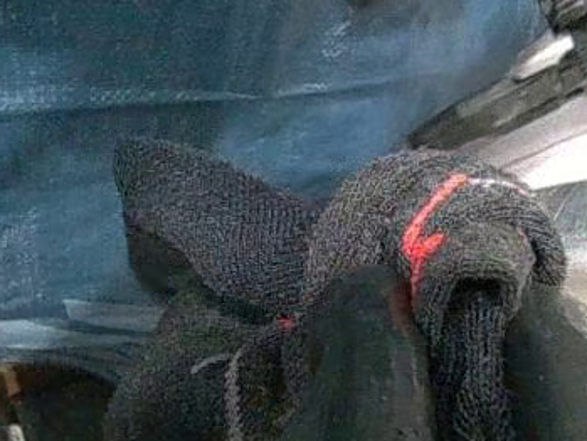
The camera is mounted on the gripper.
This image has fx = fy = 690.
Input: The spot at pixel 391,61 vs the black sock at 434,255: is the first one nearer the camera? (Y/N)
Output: N
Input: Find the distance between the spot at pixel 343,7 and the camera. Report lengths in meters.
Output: 0.308
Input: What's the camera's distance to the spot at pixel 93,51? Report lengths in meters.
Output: 0.269
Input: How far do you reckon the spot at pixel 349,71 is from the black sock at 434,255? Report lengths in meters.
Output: 0.297
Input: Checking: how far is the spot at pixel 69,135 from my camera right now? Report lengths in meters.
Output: 0.306
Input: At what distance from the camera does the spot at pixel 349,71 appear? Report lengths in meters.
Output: 0.367
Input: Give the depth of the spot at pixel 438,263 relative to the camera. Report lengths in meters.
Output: 0.080
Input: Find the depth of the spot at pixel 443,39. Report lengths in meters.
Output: 0.392
